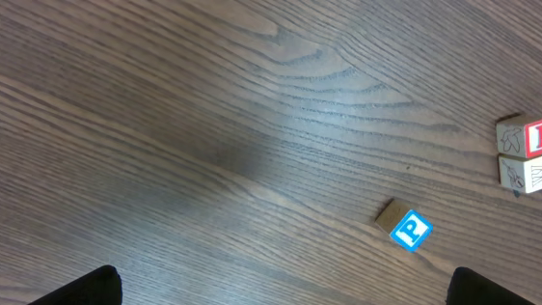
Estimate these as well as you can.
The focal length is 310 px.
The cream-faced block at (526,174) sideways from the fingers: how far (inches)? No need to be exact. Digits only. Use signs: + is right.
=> +9
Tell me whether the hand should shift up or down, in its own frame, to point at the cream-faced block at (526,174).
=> down
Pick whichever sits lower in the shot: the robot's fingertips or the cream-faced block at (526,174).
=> the robot's fingertips
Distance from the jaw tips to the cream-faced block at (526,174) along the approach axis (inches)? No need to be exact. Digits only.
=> 7
